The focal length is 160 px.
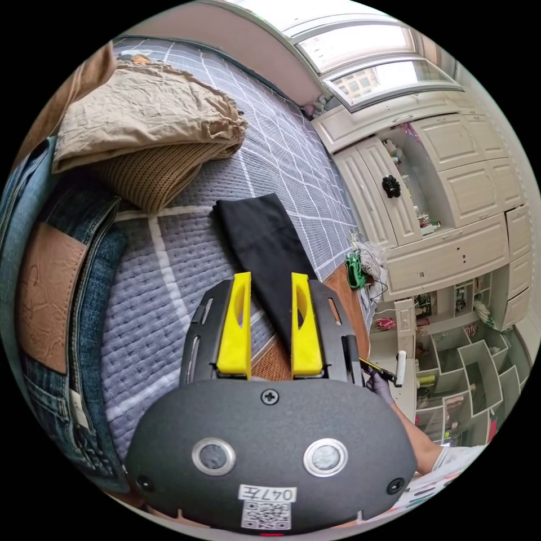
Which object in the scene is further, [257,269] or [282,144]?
[282,144]

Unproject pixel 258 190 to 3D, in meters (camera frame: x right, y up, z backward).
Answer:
(-0.046, 0.293, -0.508)

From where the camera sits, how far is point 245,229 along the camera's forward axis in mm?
394

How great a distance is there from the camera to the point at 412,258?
5.639 feet

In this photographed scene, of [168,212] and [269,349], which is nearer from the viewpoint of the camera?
[168,212]

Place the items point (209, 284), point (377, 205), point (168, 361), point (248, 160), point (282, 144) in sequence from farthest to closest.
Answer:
point (377, 205) > point (282, 144) > point (248, 160) > point (209, 284) > point (168, 361)

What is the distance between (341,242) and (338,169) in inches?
63.86

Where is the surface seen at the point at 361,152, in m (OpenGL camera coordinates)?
(1.308, 1.791, -1.699)

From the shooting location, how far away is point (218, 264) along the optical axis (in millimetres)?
333

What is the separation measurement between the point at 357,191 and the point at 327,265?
185.9 cm

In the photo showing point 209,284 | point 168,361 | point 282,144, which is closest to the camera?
point 168,361

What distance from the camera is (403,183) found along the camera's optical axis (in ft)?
4.990

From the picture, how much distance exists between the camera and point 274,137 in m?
0.762

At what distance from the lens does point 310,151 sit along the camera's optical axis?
1.342 metres

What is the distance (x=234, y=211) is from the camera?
0.376 metres

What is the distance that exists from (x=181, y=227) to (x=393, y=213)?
2481mm

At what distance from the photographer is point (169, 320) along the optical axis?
8.97 inches

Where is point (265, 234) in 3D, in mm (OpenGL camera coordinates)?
(-20, 115, -447)

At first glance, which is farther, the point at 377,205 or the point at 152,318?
the point at 377,205

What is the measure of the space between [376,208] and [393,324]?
177.2 cm

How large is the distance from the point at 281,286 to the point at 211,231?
0.776 feet

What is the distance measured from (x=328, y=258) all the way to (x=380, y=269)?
1472mm

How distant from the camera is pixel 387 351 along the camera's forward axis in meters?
2.562
